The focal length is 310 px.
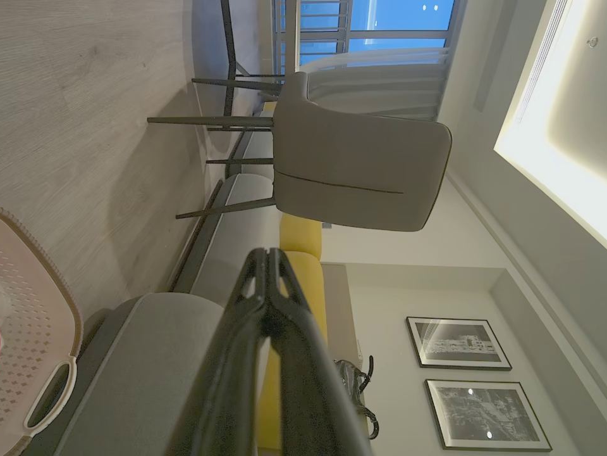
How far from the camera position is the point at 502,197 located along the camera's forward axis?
3.161 meters

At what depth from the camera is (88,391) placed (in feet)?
1.716

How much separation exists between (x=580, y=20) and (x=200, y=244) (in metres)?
2.976

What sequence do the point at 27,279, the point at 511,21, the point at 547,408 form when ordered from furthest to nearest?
1. the point at 511,21
2. the point at 547,408
3. the point at 27,279

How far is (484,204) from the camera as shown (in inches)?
134.42

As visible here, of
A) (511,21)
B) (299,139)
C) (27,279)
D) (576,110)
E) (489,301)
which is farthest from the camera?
(511,21)

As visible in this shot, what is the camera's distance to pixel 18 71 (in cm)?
47.0

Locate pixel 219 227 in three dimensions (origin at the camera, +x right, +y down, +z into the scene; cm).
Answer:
(-38.5, -0.6, 137.9)

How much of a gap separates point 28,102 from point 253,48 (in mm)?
2570

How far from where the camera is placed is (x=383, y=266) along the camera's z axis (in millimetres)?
2729

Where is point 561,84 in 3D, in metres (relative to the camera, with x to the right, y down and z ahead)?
(1.967, -1.095, 2.414)

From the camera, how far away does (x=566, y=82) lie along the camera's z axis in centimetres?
236.3

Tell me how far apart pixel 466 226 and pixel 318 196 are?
2636 mm

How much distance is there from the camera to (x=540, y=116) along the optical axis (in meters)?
2.631

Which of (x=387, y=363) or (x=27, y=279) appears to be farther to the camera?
(x=387, y=363)

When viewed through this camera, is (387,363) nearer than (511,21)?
Yes

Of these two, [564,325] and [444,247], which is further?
[444,247]

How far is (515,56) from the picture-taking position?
115.70 inches

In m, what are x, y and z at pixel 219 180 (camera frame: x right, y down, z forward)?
(-0.498, -0.286, 1.776)

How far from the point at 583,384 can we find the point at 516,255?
1133 millimetres

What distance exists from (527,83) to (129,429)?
11.142 feet

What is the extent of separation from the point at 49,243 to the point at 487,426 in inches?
96.68

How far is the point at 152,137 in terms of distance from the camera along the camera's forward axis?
0.966m
